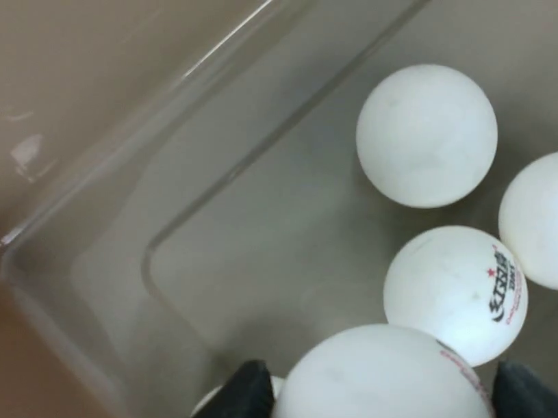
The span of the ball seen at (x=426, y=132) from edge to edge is 3.6 centimetres.
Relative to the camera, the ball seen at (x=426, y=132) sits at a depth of 15.1 centimetres.
